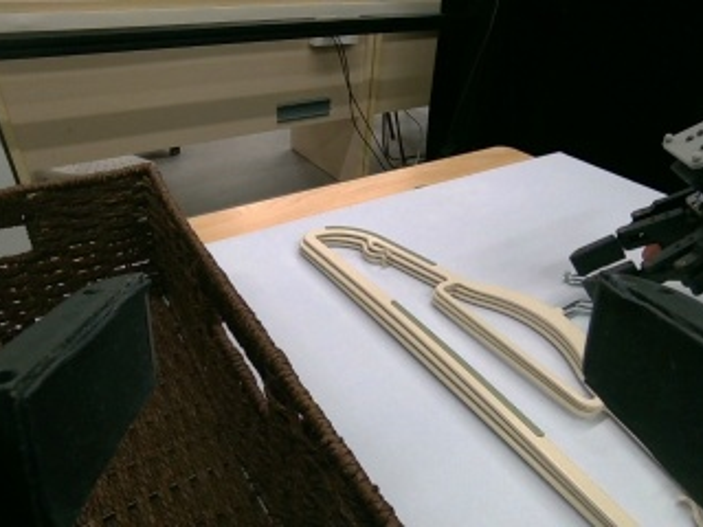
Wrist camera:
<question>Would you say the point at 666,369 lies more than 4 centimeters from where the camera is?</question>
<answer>yep</answer>
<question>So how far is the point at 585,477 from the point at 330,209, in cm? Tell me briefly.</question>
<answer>Around 40.1 centimeters, point to point.</answer>
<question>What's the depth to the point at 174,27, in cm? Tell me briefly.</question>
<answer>101.0 centimeters or so.</answer>
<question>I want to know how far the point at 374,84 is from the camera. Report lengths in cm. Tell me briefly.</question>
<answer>It's about 173.7 centimeters away.</answer>
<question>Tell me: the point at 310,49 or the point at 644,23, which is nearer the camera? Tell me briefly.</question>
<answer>The point at 644,23 is closest.</answer>
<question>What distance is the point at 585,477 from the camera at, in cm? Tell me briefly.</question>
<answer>The depth is 28.7 centimeters.</answer>
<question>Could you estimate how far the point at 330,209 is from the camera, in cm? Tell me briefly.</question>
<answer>59.8 centimeters.</answer>
